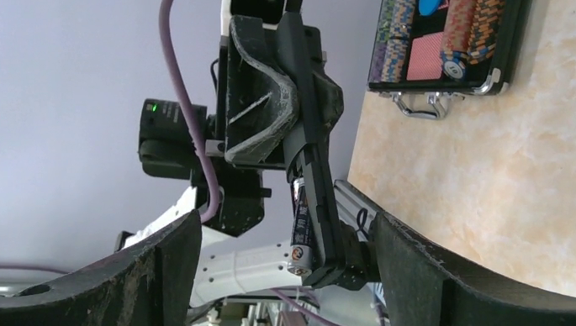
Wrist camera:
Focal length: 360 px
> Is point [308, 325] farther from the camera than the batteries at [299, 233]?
yes
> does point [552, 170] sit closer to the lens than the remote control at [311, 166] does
no
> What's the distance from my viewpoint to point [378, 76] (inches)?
24.1 inches
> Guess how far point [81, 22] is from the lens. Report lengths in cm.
65.3 centimeters
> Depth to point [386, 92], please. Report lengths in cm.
59.9 centimeters
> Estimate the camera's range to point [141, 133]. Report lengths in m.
0.299 meters
